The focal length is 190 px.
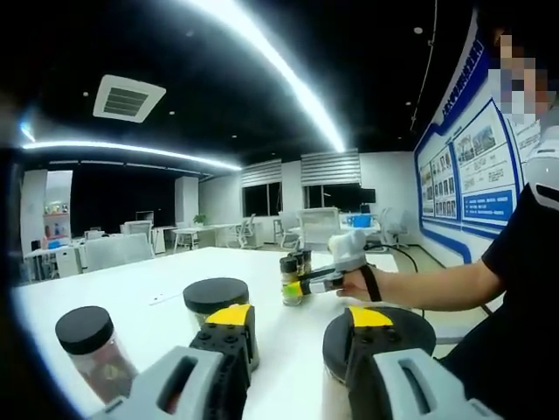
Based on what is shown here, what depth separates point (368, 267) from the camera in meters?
0.345

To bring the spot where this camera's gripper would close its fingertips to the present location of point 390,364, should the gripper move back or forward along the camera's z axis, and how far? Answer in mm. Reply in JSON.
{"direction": "back", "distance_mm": 78}

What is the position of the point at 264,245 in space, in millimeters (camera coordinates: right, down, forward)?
(-776, 544, 4844)

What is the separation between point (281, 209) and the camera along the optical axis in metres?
5.089

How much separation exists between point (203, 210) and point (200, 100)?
192.79 inches

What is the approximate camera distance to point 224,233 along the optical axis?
4.186 metres

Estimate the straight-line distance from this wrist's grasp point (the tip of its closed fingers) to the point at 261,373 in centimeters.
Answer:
16.5

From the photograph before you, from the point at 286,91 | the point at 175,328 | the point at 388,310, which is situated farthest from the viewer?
the point at 286,91

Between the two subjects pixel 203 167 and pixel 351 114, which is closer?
pixel 351 114

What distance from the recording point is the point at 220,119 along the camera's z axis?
2.494 metres

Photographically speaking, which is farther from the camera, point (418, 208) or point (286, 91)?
point (418, 208)

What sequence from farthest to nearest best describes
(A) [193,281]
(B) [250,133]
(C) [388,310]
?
(B) [250,133]
(A) [193,281]
(C) [388,310]

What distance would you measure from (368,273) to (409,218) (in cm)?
440.9

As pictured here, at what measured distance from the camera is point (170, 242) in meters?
4.884

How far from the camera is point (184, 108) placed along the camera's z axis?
1.897 metres

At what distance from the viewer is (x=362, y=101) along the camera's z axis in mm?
2245

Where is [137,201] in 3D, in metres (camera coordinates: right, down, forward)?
(-4.481, -0.670, 3.849)

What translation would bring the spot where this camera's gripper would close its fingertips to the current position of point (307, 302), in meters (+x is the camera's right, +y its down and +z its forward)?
(0.037, 0.132, 0.283)

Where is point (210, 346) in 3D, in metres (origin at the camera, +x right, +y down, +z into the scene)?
(-0.037, 0.054, 0.063)

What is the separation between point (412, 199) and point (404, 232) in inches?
35.41

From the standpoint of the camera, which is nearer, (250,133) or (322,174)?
(250,133)

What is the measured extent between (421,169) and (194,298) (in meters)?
4.478

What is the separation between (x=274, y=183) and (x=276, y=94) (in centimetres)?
314.4

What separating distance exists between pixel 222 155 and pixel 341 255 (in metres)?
4.623

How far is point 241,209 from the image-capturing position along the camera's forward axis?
552.7 centimetres

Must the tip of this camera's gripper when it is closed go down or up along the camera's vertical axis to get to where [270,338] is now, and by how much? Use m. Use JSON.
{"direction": "down", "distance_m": 0.143}

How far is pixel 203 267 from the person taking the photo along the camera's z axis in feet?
2.332
